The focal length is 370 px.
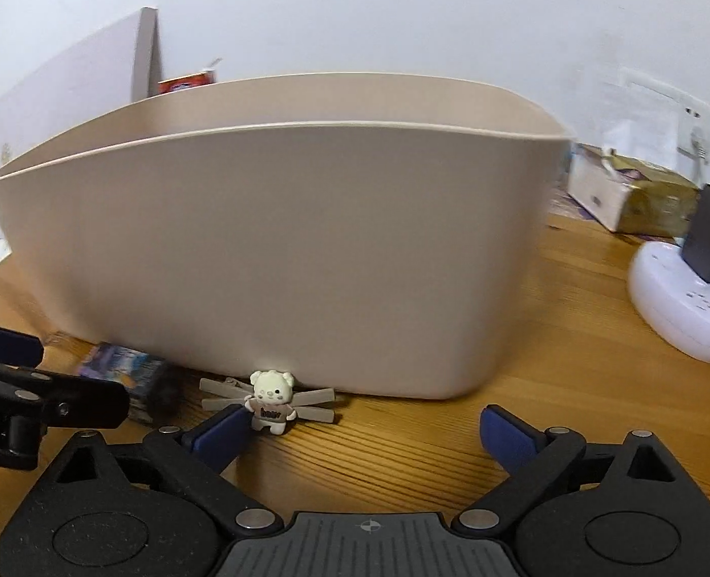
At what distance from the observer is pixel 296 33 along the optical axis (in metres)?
0.491

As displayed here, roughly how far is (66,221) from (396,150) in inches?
4.86

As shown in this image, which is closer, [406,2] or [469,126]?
[469,126]

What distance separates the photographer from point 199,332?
0.140 metres

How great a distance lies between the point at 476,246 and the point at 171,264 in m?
0.096

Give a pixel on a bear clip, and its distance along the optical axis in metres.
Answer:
[270, 399], 0.140 metres

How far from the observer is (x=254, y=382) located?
5.77 inches

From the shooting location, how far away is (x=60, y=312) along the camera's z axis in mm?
161

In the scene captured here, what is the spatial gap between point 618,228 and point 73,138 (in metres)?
0.474

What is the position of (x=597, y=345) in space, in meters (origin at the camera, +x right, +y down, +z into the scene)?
(0.142, 0.031, 0.189)

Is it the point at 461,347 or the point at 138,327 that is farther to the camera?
the point at 138,327

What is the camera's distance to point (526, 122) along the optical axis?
0.172 meters

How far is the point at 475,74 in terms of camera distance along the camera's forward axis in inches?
17.64

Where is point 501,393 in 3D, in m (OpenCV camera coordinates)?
(0.070, 0.049, 0.166)

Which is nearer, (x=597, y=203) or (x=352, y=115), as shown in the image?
(x=352, y=115)

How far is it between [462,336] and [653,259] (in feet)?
0.676

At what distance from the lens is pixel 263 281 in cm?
11.5

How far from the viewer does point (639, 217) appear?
0.967 ft
